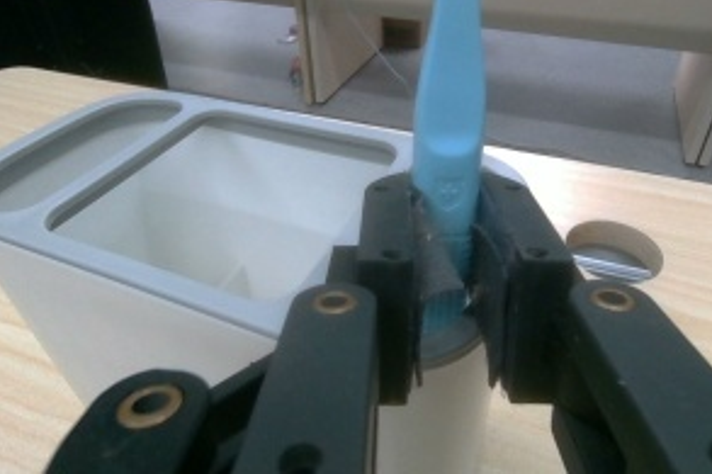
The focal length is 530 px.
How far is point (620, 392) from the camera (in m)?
0.055
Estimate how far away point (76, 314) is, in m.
0.137
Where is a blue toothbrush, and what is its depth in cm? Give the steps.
Location: (453, 88)
Edge pixels: (420, 79), (483, 84)
Size in the image = sqrt((483 - 420)^2 + (84 - 79)^2) = 63 px
True size ≈ 1.1 cm
Distance from the camera = focal length * true size / size in the image = 530 * 1.1 / 63 = 9.3 cm
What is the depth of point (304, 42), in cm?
165.2
